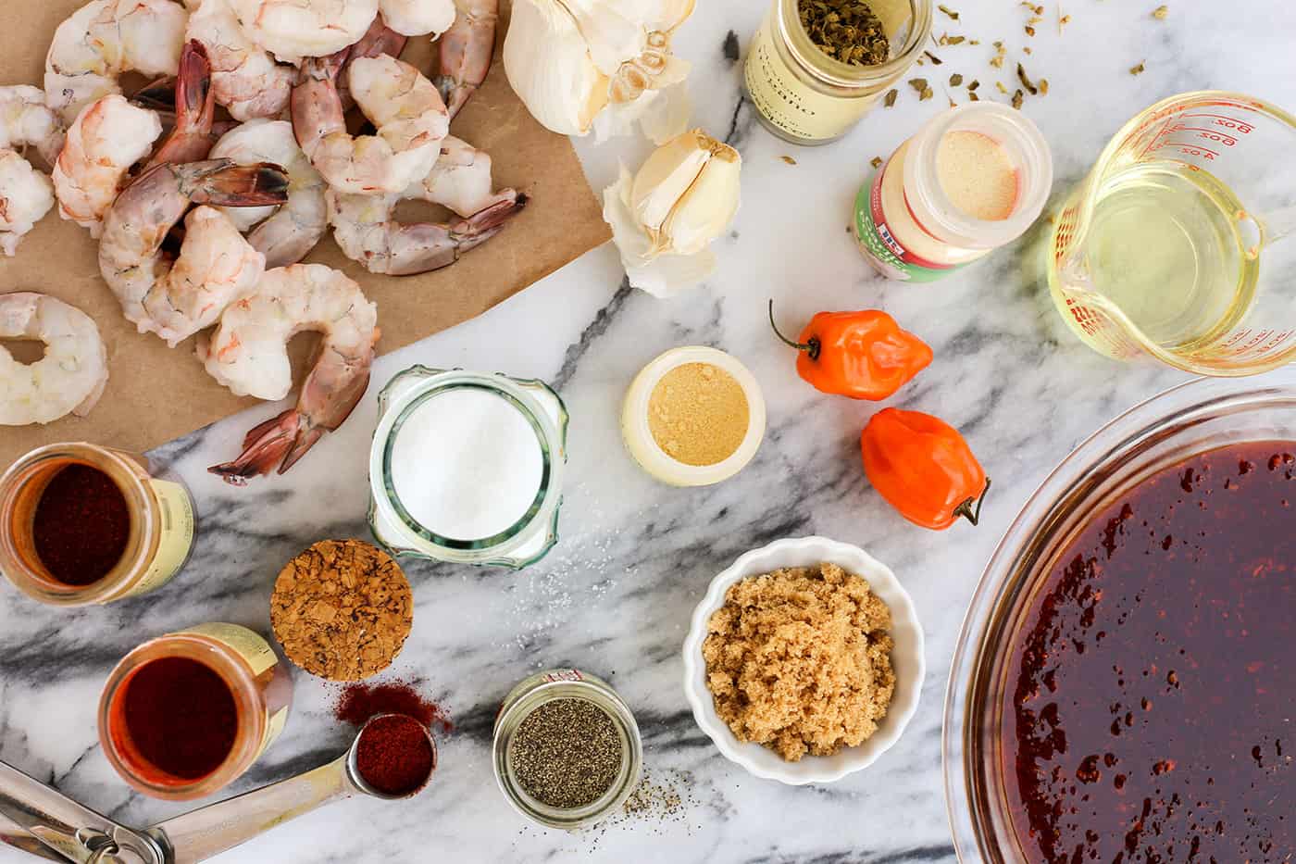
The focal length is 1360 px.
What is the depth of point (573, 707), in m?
0.428
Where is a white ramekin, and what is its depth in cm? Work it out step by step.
Pixel: (900, 662)
Endpoints: (757, 776), (858, 547)
Span in the image = sqrt((858 - 757)^2 + (776 - 547)^2) = 250 px
Physical span: about 7.7 cm
Depth = focal length * physical span / span in the image = 1360 * 7.7 / 250 = 41.9 cm
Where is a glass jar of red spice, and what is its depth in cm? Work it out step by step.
Pixel: (192, 711)
Endpoints: (109, 760), (280, 662)
Span in the image = sqrt((280 - 109)^2 + (760 - 662)^2) = 197 px
Physical span: about 5.8 cm
Depth = focal length * physical span / span in the image = 1360 * 5.8 / 197 = 40.0 cm
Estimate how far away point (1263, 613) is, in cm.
41.8
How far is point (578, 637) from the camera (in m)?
0.446
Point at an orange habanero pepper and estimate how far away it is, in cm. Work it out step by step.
Pixel: (857, 353)
Endpoints: (775, 333), (929, 362)
Span in the image = sqrt((929 - 775)^2 + (362 - 333)^2) = 157 px
Physical span: about 4.9 cm
Depth = focal length * physical span / span in the image = 1360 * 4.9 / 157 = 42.4 cm
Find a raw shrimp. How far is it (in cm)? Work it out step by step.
Pixel: (271, 369)
Endpoints: (243, 482), (328, 268)
Span in the image = sqrt((328 - 243)^2 + (482 - 268)^2) = 230 px
Physical span: about 7.0 cm
Depth = focal length * physical span / span in the image = 1360 * 7.0 / 230 = 41.4 cm
